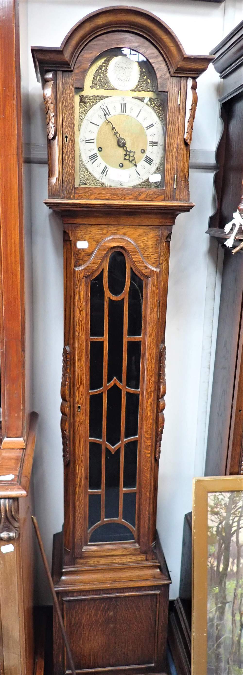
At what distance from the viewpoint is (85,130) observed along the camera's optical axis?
1434 millimetres

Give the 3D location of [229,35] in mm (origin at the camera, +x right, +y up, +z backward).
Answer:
(320, 903, -1508)

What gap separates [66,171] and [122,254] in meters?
0.29

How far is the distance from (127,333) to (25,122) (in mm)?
740

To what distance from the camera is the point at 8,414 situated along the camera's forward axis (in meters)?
1.45

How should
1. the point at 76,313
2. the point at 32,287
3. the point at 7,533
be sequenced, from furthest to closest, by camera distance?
the point at 32,287, the point at 76,313, the point at 7,533

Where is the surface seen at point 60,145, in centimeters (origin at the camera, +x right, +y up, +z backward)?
(-17, 54, -142)

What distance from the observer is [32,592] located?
5.80 feet

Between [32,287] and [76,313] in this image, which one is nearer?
[76,313]

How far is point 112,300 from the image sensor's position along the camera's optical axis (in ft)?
5.09

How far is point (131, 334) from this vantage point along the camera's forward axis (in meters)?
1.59

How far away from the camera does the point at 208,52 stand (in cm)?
174

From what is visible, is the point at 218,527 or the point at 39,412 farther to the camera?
the point at 39,412

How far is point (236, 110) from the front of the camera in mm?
1661

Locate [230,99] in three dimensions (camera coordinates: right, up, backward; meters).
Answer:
(0.36, 0.79, -1.67)

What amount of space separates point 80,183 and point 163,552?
148cm

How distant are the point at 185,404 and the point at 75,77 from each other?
1231 millimetres

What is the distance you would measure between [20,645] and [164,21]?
6.51 feet

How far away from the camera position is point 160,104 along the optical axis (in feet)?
4.74

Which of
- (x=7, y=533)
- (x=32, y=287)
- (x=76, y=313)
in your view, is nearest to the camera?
(x=7, y=533)

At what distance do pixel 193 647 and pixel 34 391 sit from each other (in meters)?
1.01

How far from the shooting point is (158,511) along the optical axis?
2.10m

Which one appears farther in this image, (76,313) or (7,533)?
(76,313)
